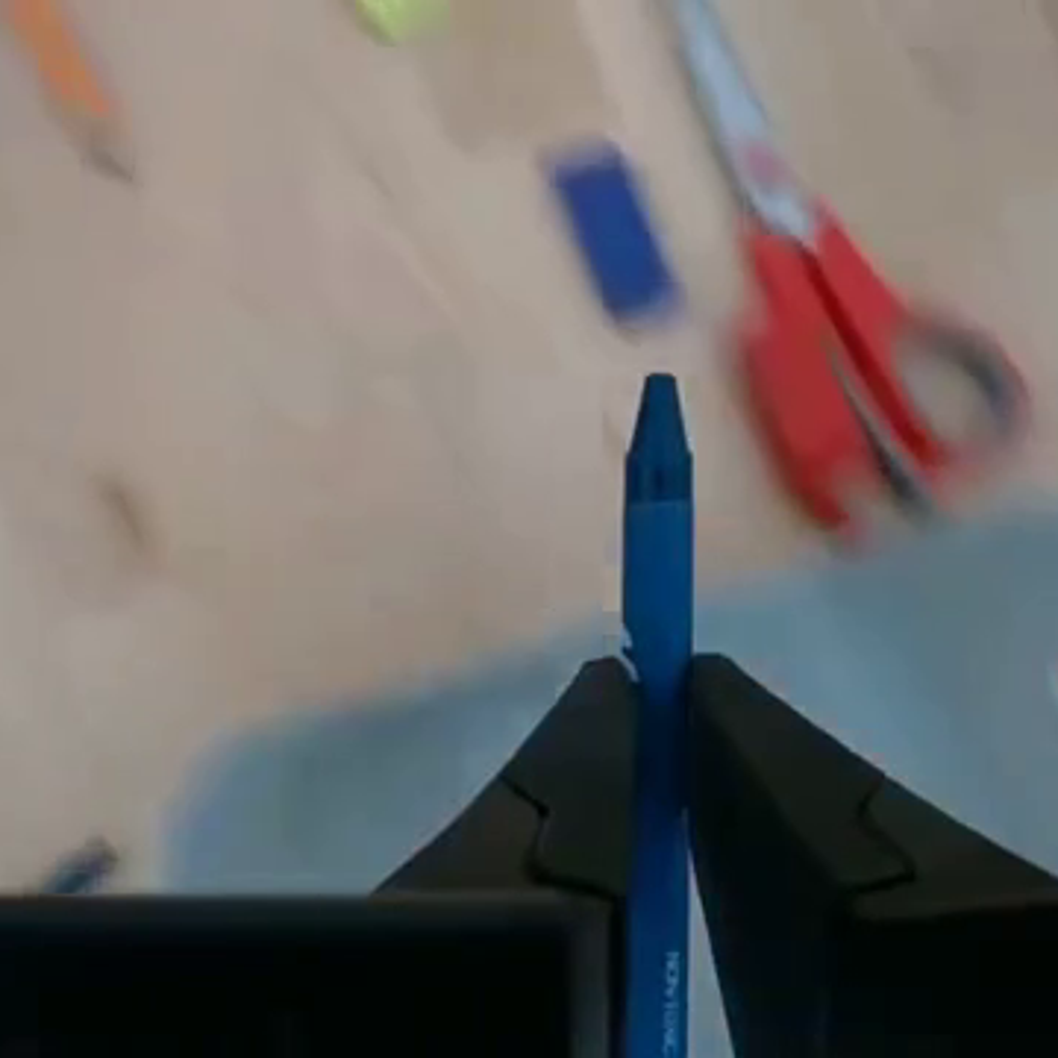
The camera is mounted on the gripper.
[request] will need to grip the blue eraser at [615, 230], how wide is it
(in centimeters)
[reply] 2.4 cm
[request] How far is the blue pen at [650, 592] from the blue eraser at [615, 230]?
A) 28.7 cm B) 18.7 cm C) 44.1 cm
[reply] B
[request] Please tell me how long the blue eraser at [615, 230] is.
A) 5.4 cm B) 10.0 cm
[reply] A
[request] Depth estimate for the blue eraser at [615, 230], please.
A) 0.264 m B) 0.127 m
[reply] A
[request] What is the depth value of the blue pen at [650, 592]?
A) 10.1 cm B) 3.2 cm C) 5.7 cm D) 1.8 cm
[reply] A
